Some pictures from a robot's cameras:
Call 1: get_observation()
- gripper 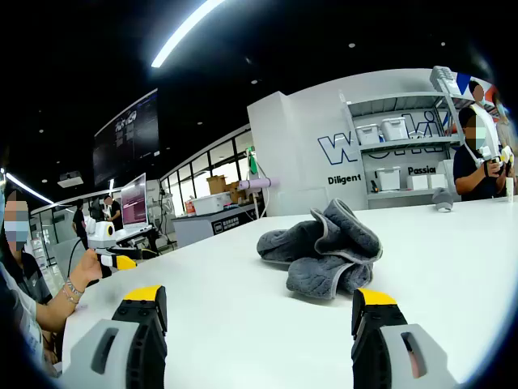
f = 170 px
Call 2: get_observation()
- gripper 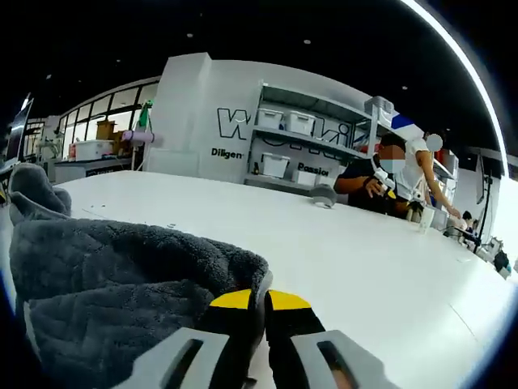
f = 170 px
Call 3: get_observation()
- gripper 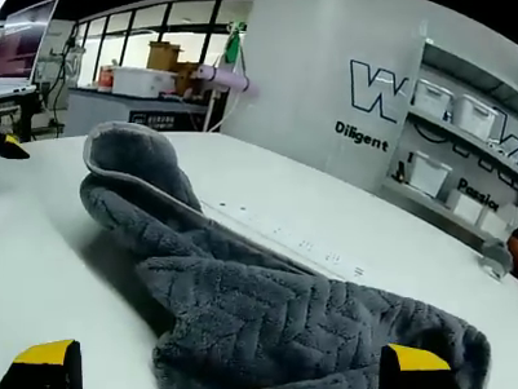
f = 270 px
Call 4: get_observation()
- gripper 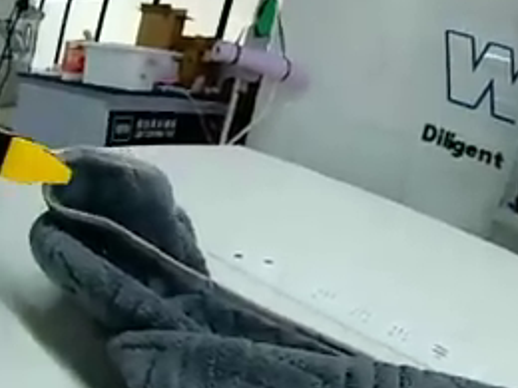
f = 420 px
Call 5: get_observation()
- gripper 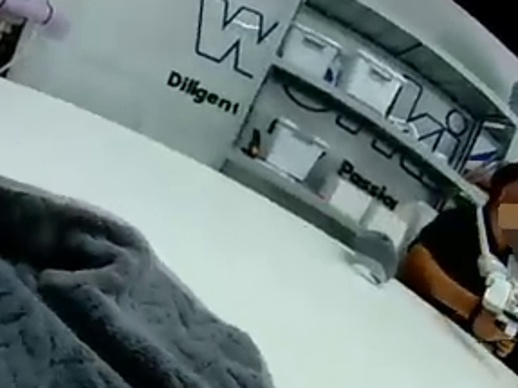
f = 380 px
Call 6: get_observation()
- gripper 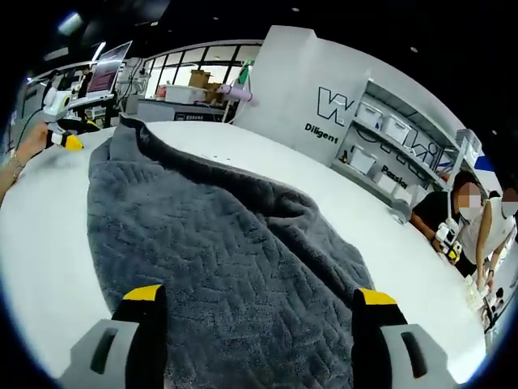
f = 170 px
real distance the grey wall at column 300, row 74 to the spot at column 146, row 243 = 9 ft
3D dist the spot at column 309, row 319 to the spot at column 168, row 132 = 2 ft
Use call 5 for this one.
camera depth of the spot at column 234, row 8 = 8 ft
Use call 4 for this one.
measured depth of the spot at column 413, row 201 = 9 ft
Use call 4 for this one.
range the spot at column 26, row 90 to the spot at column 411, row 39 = 9 ft
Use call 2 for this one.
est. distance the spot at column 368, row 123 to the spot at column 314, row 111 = 3 ft
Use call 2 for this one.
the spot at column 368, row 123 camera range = 7 ft
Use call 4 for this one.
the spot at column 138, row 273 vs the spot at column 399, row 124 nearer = the spot at column 138, row 273
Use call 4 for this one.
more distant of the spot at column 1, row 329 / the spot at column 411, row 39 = the spot at column 411, row 39
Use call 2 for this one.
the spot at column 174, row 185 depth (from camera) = 2 ft
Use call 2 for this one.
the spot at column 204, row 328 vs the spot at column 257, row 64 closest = the spot at column 204, row 328
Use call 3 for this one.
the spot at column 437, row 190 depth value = 6 ft
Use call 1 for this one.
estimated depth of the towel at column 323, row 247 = 1 ft
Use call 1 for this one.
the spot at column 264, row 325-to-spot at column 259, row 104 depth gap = 9 ft
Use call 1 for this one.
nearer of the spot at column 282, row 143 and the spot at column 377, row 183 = the spot at column 377, row 183
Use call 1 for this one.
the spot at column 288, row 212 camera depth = 5 ft
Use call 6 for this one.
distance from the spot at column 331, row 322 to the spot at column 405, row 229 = 2 ft
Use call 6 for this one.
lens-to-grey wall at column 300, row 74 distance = 6 ft
